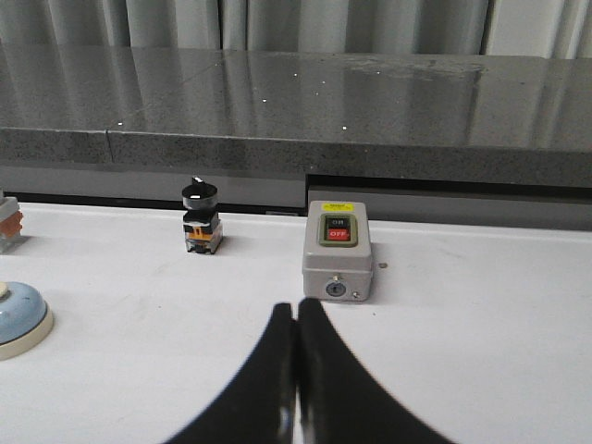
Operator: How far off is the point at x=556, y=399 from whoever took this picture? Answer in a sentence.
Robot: The camera is 12.3 in from the point at x=556, y=399.
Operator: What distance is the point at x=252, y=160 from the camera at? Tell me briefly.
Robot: Looks like 19.8 in.
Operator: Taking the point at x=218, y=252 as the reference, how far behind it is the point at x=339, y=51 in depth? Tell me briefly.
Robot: 23.4 in more distance.
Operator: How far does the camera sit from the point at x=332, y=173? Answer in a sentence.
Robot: I'd estimate 19.7 in.
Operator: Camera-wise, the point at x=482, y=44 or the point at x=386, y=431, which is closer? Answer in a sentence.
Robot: The point at x=386, y=431 is closer.
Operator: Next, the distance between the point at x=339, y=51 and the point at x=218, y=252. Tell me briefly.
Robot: ~29.4 in
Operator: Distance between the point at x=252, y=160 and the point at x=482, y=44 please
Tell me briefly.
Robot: Roughly 30.6 in in a straight line.
